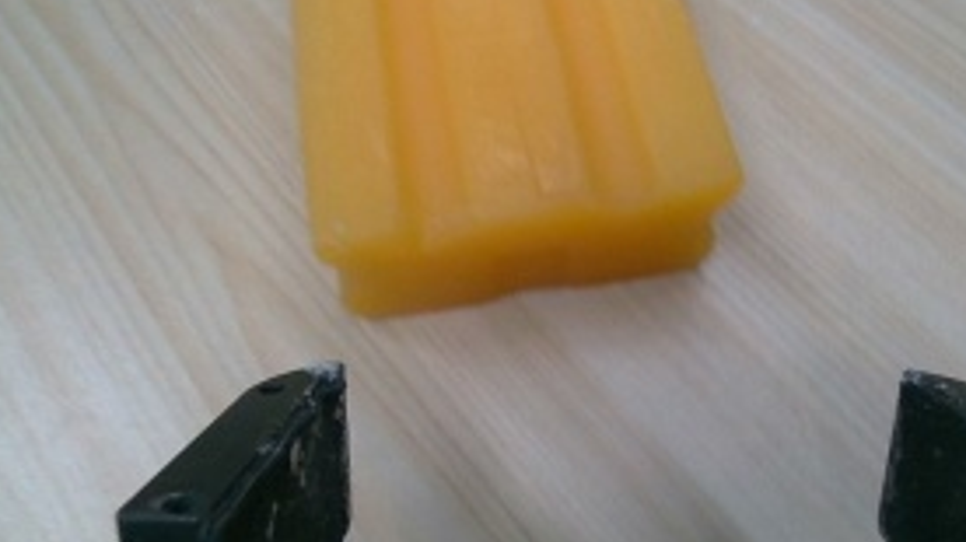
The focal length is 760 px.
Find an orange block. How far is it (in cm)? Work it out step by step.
Location: (523, 159)
Edges: (301, 127), (712, 92)
Size in pixels = √((712 − 301)² + (127 − 92)²) = 412 px
True size ≈ 7.3 cm
Depth = focal length × true size / size in pixels = 760 × 7.3 / 412 = 13.5 cm
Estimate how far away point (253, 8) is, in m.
0.177
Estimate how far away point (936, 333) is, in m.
0.150
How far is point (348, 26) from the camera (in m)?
0.139
